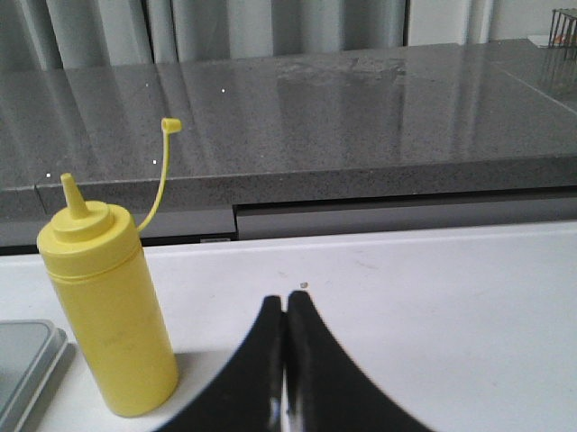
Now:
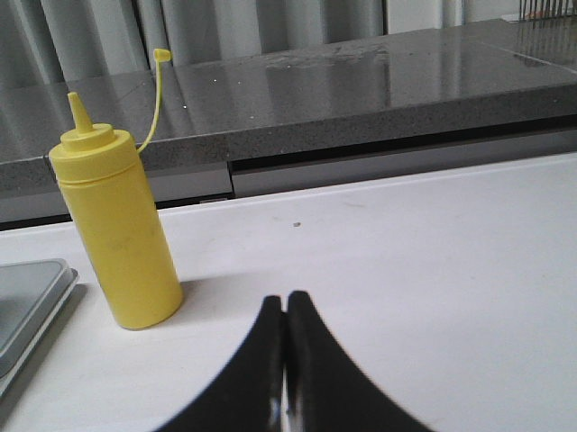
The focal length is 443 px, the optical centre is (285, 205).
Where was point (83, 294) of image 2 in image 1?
[71, 359]
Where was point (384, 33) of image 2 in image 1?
[404, 42]
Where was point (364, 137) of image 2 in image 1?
[382, 190]
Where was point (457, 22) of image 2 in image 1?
[482, 39]
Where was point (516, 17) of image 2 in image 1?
[545, 40]
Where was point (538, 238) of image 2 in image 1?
[564, 336]
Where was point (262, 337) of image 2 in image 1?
on the gripper
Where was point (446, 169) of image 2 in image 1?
[465, 225]
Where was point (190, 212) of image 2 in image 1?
[190, 254]
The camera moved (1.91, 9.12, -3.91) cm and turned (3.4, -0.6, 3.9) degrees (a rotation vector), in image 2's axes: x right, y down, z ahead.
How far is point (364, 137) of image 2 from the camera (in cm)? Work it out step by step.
Match in image 1: (382, 190)
Lens distortion: small
With the camera's turn undone = (382, 190) rotated by (-3.4, 0.6, -3.9) degrees = (386, 210)
Parallax in y = 210 - 137 = 73 px
Pixels from centre = 210 - 205 = 5 px
Depth = (focal length × move down - pixels from centre × move ahead) / parallax = (443 × 9.12 - 5 × (-3.91)) / 73 = (4040.16 - (-19.55)) / 73 = 4059.71 / 73 = 55.6 cm
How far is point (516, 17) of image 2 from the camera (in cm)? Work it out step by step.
Match in image 1: (545, 40)
Lens distortion: small
With the camera's turn undone = (545, 40) rotated by (-3.4, 0.6, -3.9) degrees = (535, 51)
Parallax in y = 51 - 17 = 34 px
Pixels from centre = 51 - 205 = -154 px
Depth = (focal length × move down - pixels from centre × move ahead) / parallax = (443 × 9.12 - (-154) × (-3.91)) / 34 = (4040.16 - 602.14) / 34 = 3438.02 / 34 = 101.1 cm
